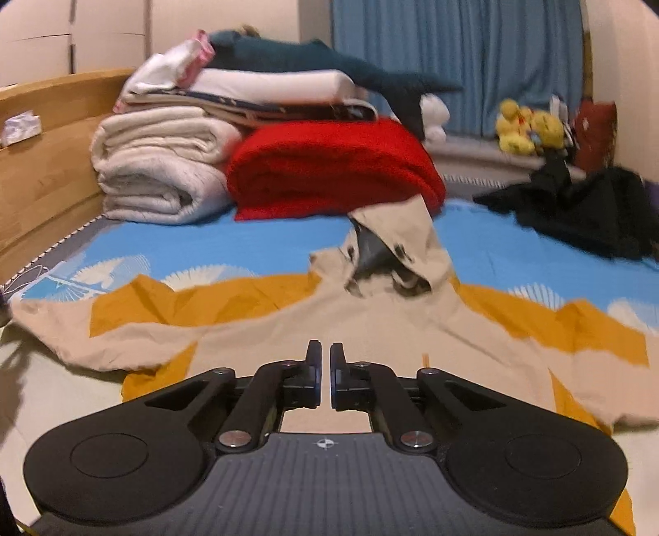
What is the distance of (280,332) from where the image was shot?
0.409 metres

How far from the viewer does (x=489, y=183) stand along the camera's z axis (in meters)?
1.091

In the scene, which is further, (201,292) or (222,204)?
(222,204)

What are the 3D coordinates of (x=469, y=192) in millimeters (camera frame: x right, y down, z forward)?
(516, -306, 1008)

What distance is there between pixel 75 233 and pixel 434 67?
1983 mm

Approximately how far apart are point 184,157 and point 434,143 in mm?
936

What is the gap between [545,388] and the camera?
0.295 m

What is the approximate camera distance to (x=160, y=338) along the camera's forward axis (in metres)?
0.380

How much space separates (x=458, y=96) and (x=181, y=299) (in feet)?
5.981

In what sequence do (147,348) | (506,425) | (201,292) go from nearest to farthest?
(506,425) → (147,348) → (201,292)

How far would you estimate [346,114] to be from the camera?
2.487 feet

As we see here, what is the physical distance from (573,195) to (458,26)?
1.354 m

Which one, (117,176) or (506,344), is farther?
(117,176)

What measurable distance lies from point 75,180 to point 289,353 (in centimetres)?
107.5

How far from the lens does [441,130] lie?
3.693ft

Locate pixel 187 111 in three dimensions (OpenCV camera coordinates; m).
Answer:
(-0.417, -0.493, 0.760)

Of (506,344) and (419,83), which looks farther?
(419,83)

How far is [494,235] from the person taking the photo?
0.712 meters

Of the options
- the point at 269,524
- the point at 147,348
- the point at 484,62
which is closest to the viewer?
the point at 269,524

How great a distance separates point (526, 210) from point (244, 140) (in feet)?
2.841

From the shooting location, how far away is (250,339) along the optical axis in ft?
1.277

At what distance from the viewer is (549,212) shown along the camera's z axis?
29.33 inches

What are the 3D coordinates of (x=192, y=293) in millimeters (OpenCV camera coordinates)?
(-231, 28, 497)
